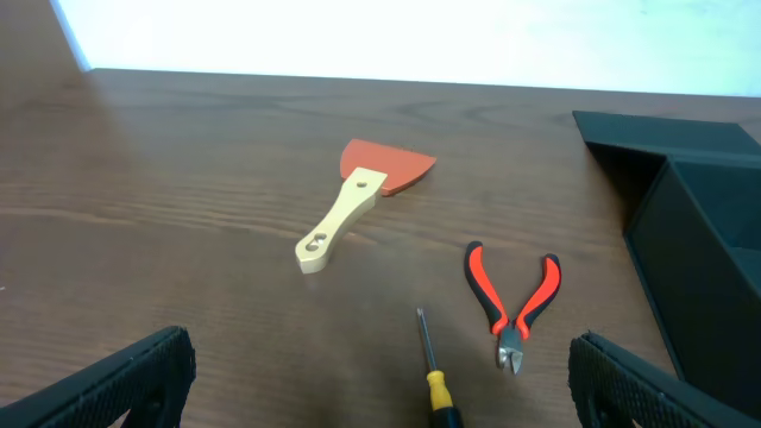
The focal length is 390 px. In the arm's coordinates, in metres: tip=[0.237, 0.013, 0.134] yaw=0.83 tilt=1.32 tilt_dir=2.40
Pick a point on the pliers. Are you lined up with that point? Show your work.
Pliers: at (511, 332)
Going straight down, the gripper lands: below the picture
Gap right in the picture ≈ 0.086 m
Gap up in the picture ≈ 0.092 m
Picture right, in the arm's axes = (cos(yaw), sin(yaw)) = (cos(0.83), sin(0.83)) = (0.675, 0.738)
Picture up, in the arm's axes = (-sin(yaw), cos(yaw)) = (-0.738, 0.675)
Move = gap right × picture right + gap up × picture up = 0.086 × (0.675, 0.738) + 0.092 × (-0.738, 0.675) = (-0.010, 0.126) m
Goal = tip + move = (0.237, 0.013) + (-0.010, 0.126) = (0.227, 0.139) m
Distance to move = √((-0.010)² + 0.126²) = 0.126 m
Lined up (within 0.02 m)? 0.126 ≥ 0.02, so no
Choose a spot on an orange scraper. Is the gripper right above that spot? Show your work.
Orange scraper: at (382, 168)
Going straight down, the gripper lands: below the picture
Gap right in the picture ≈ -0.001 m
Gap up in the picture ≈ 0.274 m
Picture right, in the arm's axes = (cos(yaw), sin(yaw)) = (cos(0.83), sin(0.83)) = (0.675, 0.738)
Picture up, in the arm's axes = (-sin(yaw), cos(yaw)) = (-0.738, 0.675)
Move = gap right × picture right + gap up × picture up = -0.001 × (0.675, 0.738) + 0.274 × (-0.738, 0.675) = (-0.203, 0.184) m
Goal = tip + move = (0.237, 0.013) + (-0.203, 0.184) = (0.034, 0.197) m
Distance to move = √((-0.203)² + 0.184²) = 0.274 m
Lined up (within 0.02 m)? 0.274 ≥ 0.02, so no
